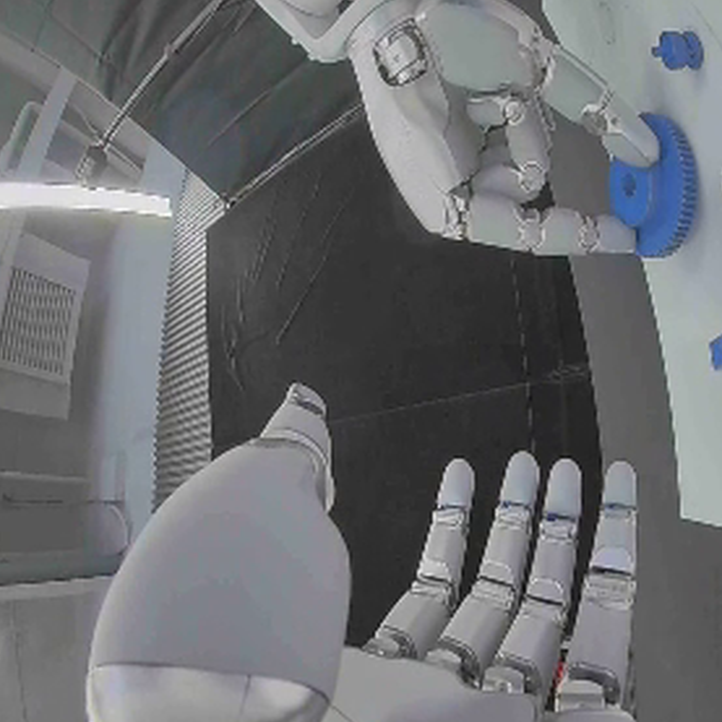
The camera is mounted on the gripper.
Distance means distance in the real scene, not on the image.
### Length of the straight line joining pixel 587,392 and pixel 559,334? A rough figure will do.
Around 11 centimeters.

### Length of the straight line joining pixel 272,56 and pixel 194,384? A rough figure will do.
Around 103 centimeters.

### Length of the straight line joining pixel 183,126 and pixel 233,165? A rough figure will do.
Around 23 centimeters.

### Order pixel 194,384 and pixel 272,56 by distance to the camera: which is closest?
Pixel 272,56.

### Checking: how far is pixel 233,165 from my camera right now? A rough figure will do.
Around 130 centimeters.

### So how far away from us is pixel 48,285 in this picture? A rough figure will do.
Around 158 centimeters.

### Can you tell me whether pixel 559,334 or pixel 183,126 is closer to the camera?
Pixel 559,334.

### Please tell me the depth of pixel 587,392 as seen from the camera. A rough figure will do.
Around 63 centimeters.

